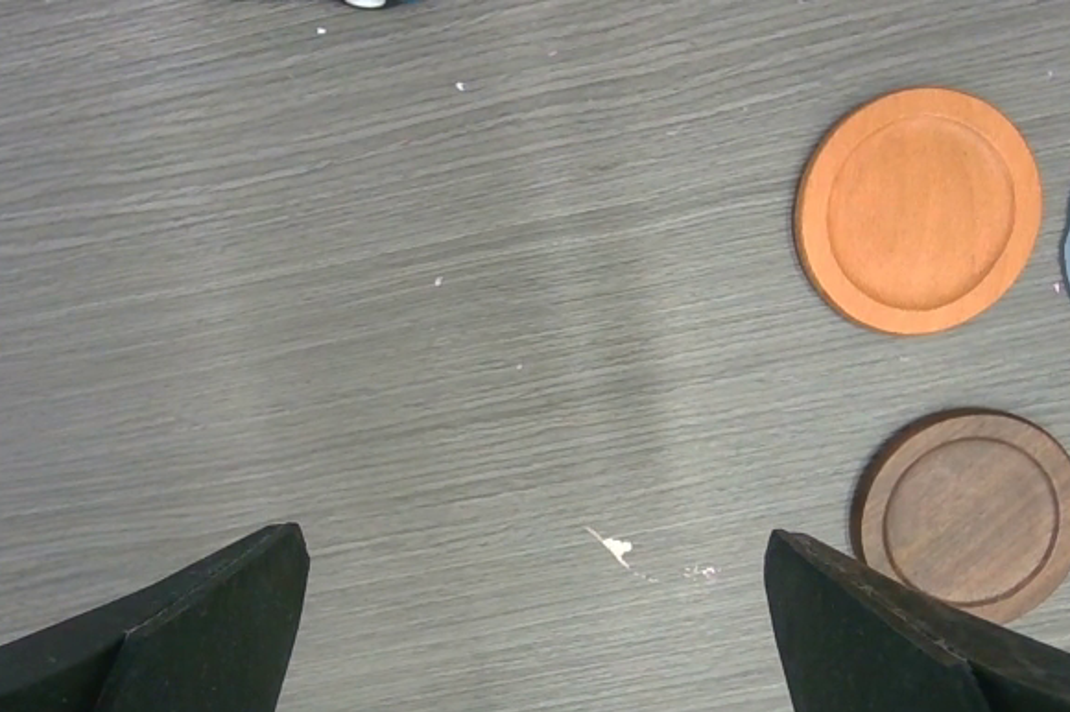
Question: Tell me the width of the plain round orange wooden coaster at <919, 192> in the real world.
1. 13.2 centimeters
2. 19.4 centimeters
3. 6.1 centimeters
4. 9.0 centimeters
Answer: 4

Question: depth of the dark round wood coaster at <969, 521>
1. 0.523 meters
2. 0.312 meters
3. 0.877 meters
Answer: 2

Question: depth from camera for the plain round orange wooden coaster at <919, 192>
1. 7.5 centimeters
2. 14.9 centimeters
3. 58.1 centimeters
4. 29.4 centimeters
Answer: 4

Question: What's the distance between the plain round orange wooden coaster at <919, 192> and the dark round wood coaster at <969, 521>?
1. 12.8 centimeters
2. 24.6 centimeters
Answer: 1

